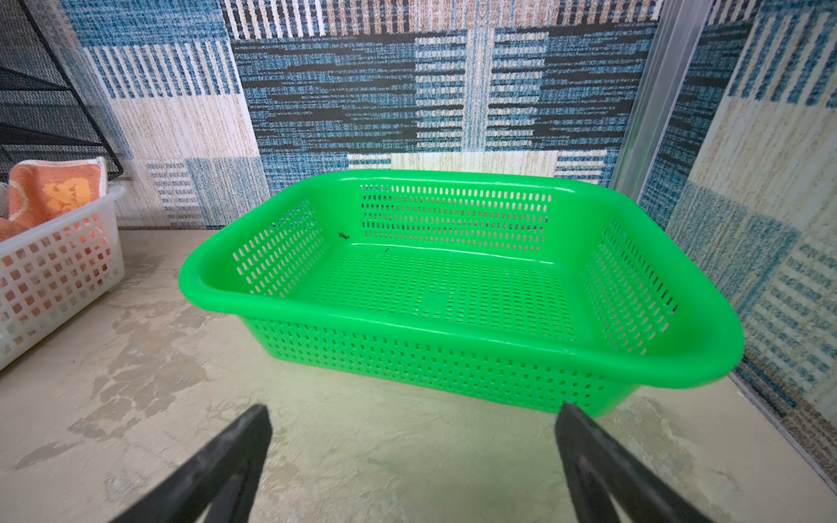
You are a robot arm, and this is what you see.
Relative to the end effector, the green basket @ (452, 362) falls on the right.
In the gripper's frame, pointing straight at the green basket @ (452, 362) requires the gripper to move down.
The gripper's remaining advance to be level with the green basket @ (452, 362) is 8.1 cm.
